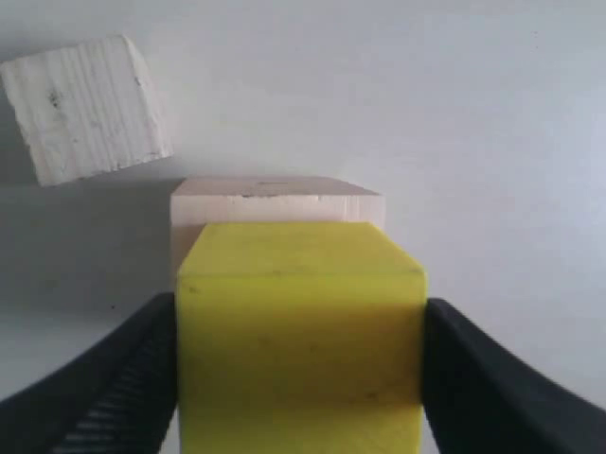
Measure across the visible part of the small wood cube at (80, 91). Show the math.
Physical size: about 4.8 cm
Edges: (69, 48), (102, 171)
Apparent size = sqrt((102 - 69)^2 + (171 - 48)^2) = 127 px
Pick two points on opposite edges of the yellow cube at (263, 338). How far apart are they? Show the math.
Physical size: about 5.6 cm
Edges: (178, 338), (421, 338)
Apparent size = 421 - 178 = 243 px
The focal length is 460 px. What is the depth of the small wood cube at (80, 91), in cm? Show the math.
Distance = focal length * physical size / apparent size = 460 * 4.8 / 127 = 17.4 cm
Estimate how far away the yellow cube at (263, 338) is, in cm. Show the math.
Distance = focal length * physical size / apparent size = 460 * 5.6 / 243 = 10.6 cm
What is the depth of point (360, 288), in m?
0.11
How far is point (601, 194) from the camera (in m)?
0.28
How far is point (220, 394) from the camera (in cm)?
7.3
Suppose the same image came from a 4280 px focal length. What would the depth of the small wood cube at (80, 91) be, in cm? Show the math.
Distance = focal length * physical size / apparent size = 4280 * 4.8 / 127 = 161.8 cm
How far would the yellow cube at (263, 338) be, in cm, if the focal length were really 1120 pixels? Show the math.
Distance = focal length * physical size / apparent size = 1120 * 5.6 / 243 = 25.8 cm
